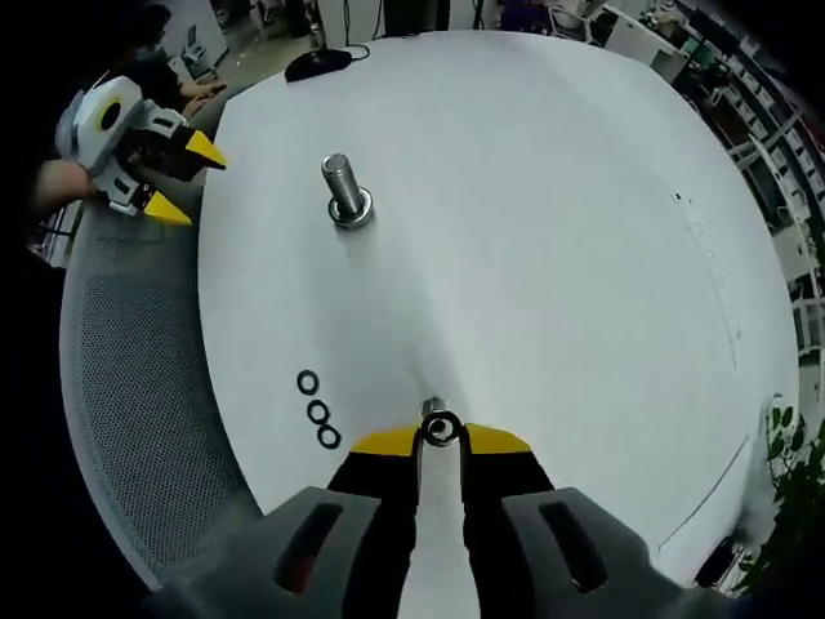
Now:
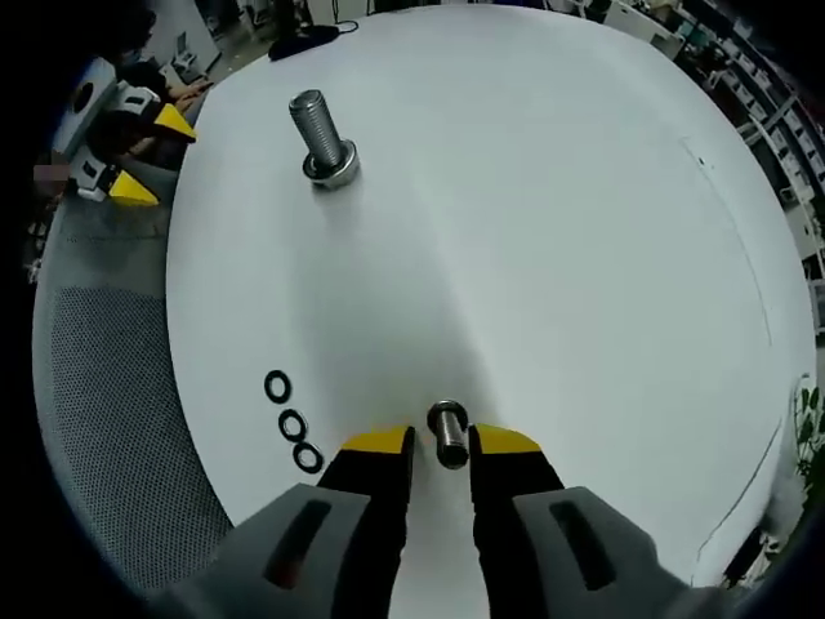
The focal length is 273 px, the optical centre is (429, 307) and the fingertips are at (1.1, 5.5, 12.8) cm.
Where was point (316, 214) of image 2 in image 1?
[338, 249]
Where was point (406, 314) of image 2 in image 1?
[409, 334]
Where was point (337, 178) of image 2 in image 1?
[356, 222]
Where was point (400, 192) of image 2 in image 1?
[406, 236]
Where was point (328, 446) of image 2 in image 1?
[346, 428]
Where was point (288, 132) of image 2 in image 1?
[309, 166]
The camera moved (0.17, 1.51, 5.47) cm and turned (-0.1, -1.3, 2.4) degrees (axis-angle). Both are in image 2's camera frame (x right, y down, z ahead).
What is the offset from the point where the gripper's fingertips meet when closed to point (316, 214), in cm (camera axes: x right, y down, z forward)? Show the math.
In image 1: (338, 249)
Lens distortion: too large to triangulate
Estimated depth ≈ 15.8 cm
Right of the camera ≈ -7.3 cm
Down from the camera ≈ -6.0 cm
Offset = (right, down, depth) - fingertips = (-7.3, -6.0, 15.8) - (1.1, 5.5, 12.8) = (-8.4, -11.5, 3.0) cm
Between the fingers? no
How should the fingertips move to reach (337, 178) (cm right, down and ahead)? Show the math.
In image 1: (356, 222)
Lens distortion: too large to triangulate
Estimated depth ≈ 14.8 cm
Right of the camera ≈ -5.7 cm
Down from the camera ≈ -7.9 cm
Offset = (right, down, depth) - fingertips = (-5.7, -7.9, 14.8) - (1.1, 5.5, 12.8) = (-6.8, -13.4, 2.0) cm
Between the fingers? no
